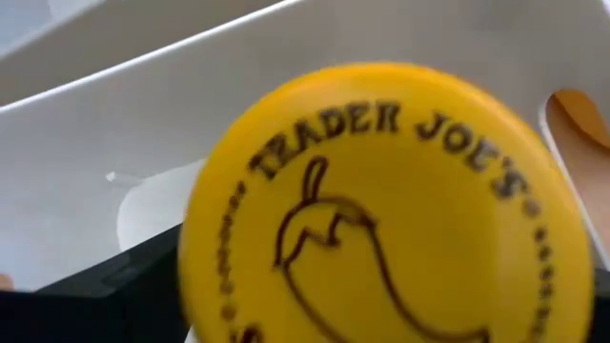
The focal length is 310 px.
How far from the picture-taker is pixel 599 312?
0.058 metres

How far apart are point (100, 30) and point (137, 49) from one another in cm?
3.3

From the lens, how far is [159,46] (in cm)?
18.7

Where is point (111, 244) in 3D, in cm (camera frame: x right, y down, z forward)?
(-10.9, 4.2, 17.5)

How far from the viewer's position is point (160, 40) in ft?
0.614

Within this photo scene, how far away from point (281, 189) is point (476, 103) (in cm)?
3.7

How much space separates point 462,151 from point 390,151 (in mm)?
12

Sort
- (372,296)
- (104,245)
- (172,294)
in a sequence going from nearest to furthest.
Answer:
(372,296) < (172,294) < (104,245)

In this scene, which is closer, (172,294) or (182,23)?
(172,294)

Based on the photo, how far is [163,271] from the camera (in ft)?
0.233

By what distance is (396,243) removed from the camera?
0.053 m

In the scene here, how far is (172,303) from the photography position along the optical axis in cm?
7.4

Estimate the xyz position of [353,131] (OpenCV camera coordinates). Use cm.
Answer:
(0.9, -0.7, 5.5)

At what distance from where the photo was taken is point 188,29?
0.602 ft

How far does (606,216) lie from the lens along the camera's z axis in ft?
0.370

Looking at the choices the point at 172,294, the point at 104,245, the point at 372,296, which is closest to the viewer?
the point at 372,296

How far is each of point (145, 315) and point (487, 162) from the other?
73 millimetres

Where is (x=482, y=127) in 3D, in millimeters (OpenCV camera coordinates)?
(30, -7, 52)

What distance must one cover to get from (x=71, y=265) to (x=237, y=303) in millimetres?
172

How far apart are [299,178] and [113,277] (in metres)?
0.042

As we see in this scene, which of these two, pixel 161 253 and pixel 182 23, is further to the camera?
pixel 182 23

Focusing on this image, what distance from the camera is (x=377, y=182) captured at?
54 millimetres
